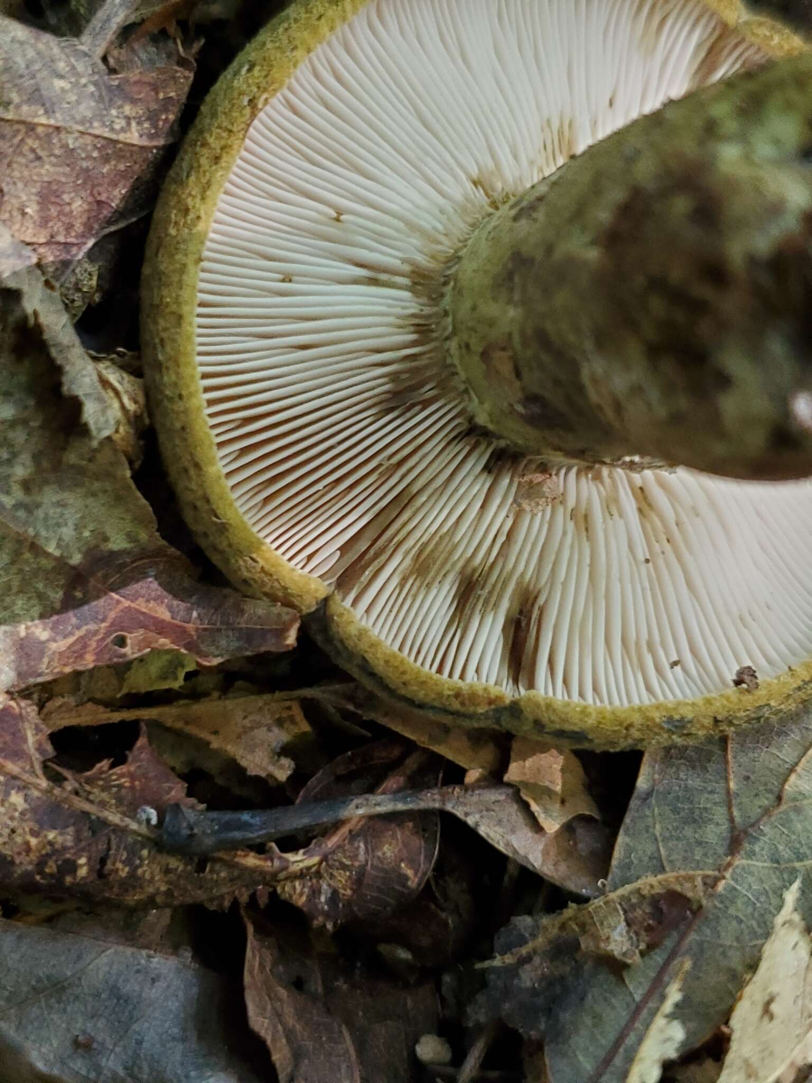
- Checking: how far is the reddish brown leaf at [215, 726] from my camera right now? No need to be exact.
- That's 20 centimeters.
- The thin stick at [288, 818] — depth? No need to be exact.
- It's roughly 19 centimeters from the lens.
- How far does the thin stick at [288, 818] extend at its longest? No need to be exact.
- It's 5 centimeters long.
